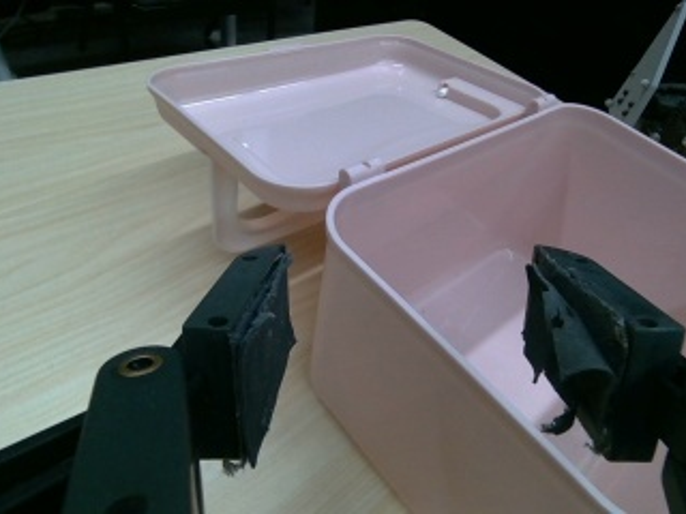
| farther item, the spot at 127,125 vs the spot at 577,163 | The spot at 127,125. |
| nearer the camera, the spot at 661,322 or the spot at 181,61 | The spot at 661,322. |
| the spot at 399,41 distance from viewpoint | 0.381 meters. |
